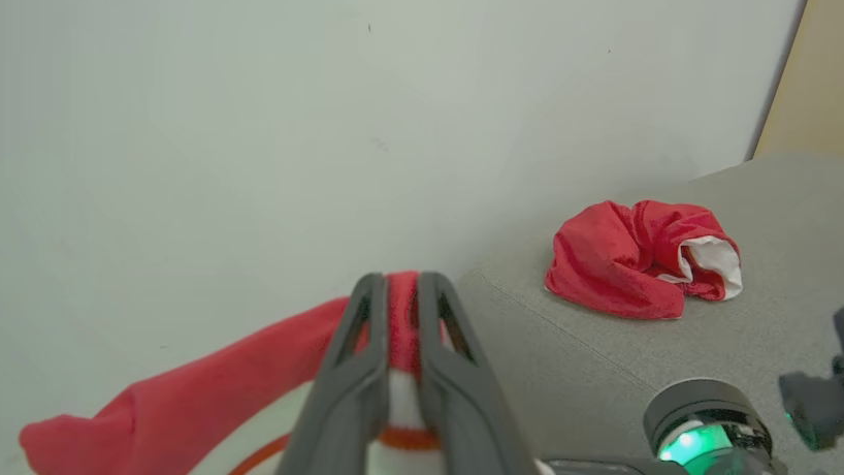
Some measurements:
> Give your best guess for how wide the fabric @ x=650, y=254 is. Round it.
13 cm
